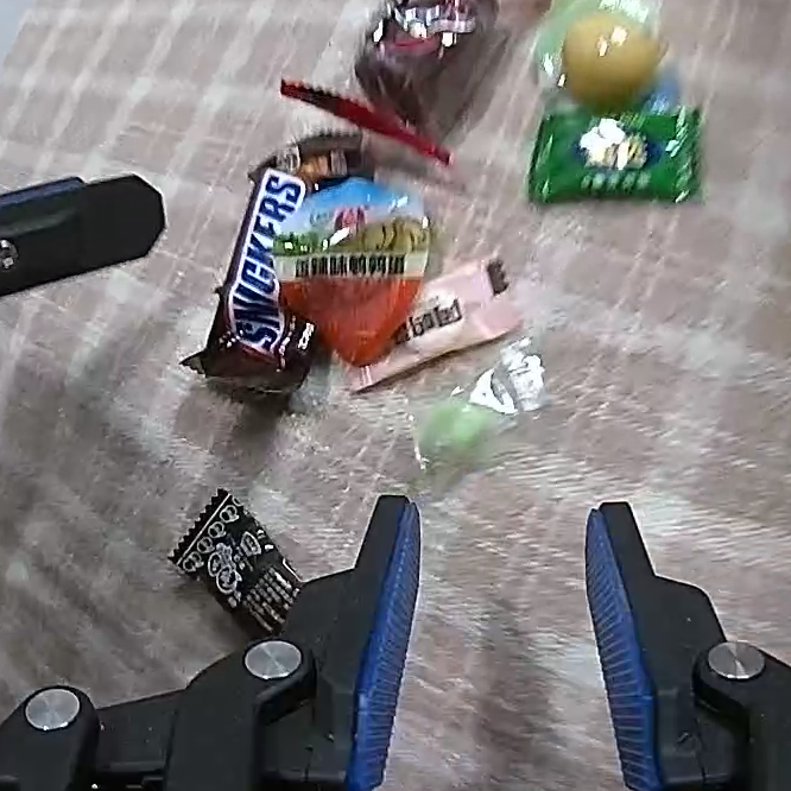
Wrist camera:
**Guess the length of the green sachet near (639, 151). I need it in cm.**
4.4

**Report the point-to-point distance between the pink sachet near (467, 307) and the green sachet near (639, 151). I need it in cm.**
6.0

**How far is the pink sachet near (467, 307) from where the picture was taken (cm)?**
18.9

